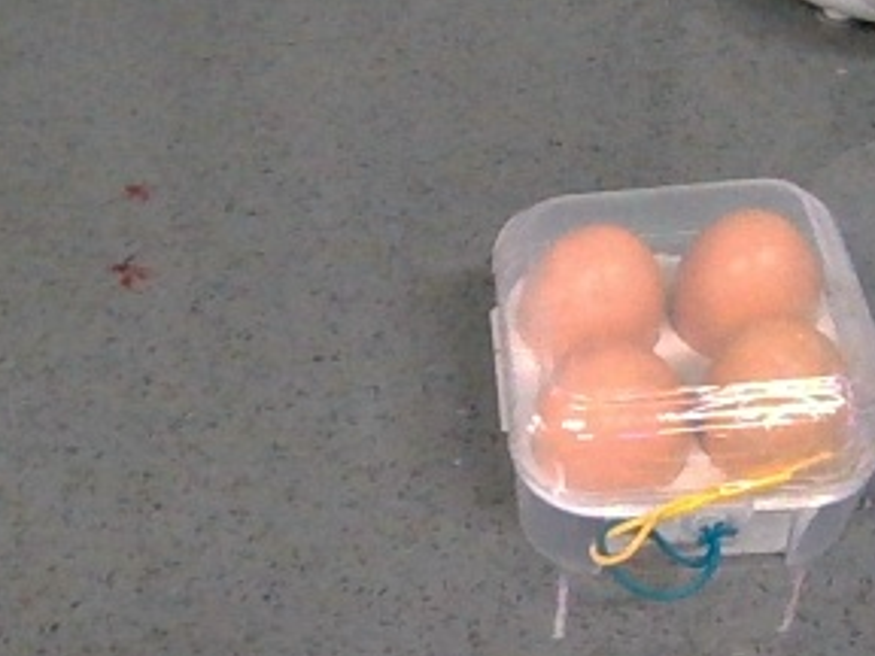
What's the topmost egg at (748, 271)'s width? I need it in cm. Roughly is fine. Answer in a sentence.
The real width of the topmost egg at (748, 271) is roughly 4 cm.
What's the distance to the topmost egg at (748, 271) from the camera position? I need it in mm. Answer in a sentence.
The topmost egg at (748, 271) lies at roughly 336 mm from the camera.
